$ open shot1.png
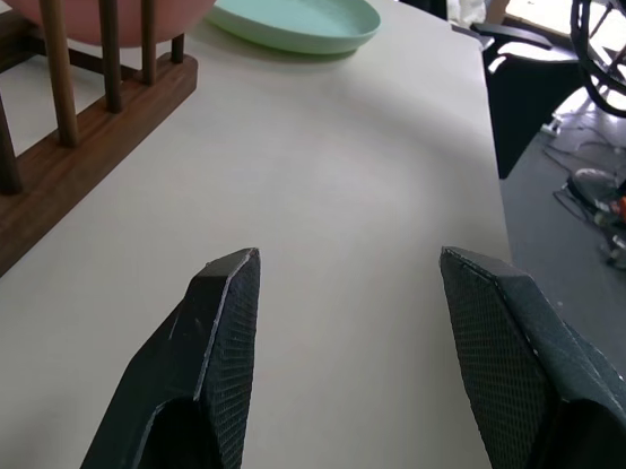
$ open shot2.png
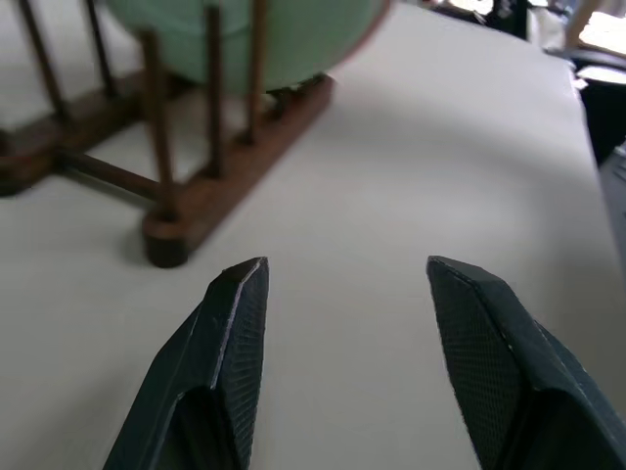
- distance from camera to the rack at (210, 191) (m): 0.196
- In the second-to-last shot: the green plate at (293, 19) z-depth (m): 0.441
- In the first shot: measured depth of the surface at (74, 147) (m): 0.204
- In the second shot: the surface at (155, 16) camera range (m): 0.219
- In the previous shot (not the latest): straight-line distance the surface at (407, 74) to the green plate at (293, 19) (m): 0.128
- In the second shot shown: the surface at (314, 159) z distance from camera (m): 0.259
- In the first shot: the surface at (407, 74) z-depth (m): 0.424
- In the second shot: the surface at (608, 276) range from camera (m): 0.221
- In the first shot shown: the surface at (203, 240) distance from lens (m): 0.205
